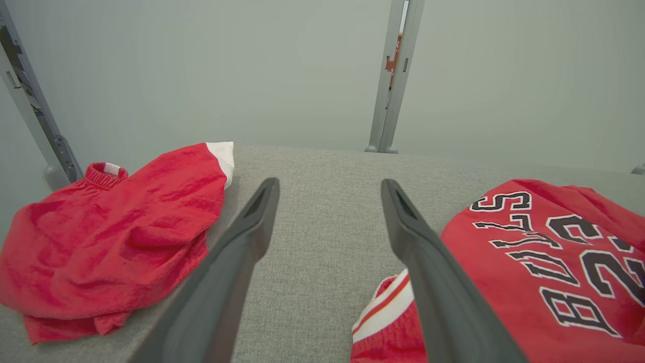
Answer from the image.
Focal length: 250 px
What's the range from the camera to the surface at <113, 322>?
15.7 cm

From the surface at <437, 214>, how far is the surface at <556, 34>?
69.0 cm

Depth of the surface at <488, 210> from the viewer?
25.5 cm

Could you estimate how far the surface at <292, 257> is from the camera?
23.1 cm

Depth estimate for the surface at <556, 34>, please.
59.7 cm

